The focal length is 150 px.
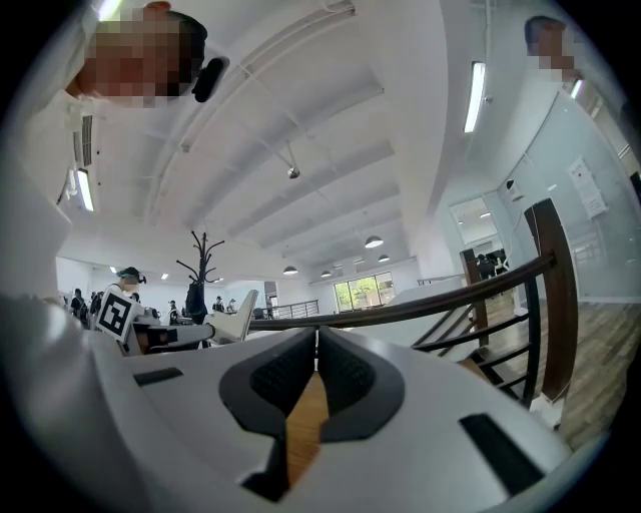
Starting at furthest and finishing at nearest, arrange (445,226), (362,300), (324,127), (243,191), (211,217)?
(362,300), (211,217), (243,191), (445,226), (324,127)

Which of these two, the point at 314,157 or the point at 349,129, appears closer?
the point at 349,129

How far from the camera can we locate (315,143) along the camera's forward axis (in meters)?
2.31

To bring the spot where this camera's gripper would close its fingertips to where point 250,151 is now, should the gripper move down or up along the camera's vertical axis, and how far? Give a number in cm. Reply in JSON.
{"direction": "up", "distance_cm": 189.0}

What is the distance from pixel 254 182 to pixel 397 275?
6126mm

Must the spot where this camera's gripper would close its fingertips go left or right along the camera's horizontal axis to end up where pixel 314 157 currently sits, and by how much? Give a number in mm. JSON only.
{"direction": "left", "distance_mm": 119}

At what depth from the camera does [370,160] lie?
2887 millimetres

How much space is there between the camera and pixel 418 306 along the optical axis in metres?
0.61

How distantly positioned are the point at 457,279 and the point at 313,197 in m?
3.52

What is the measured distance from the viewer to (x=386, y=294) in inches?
236.51

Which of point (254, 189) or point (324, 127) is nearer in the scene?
point (324, 127)

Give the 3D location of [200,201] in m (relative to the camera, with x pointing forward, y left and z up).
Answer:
(3.004, 2.940, 1.260)

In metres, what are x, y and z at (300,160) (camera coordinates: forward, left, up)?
(2.749, 0.409, 1.868)

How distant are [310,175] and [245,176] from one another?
1400mm

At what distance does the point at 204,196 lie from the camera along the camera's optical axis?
291.6 cm

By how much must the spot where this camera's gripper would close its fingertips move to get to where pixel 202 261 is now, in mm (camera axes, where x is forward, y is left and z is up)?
(870, 895, -5)

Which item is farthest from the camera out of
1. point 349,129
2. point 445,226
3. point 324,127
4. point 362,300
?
point 362,300

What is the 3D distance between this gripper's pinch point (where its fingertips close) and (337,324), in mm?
761

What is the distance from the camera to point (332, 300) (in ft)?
21.31

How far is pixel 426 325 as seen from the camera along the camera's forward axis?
168.1cm

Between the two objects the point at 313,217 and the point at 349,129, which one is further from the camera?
the point at 313,217

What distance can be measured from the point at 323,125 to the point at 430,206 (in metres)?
2.17

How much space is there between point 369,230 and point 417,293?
413.5 cm

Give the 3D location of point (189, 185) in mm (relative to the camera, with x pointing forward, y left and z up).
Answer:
(2462, 2816, 1450)

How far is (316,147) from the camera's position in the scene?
2393mm

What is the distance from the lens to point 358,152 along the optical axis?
2.73m

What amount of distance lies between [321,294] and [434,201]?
5623 mm
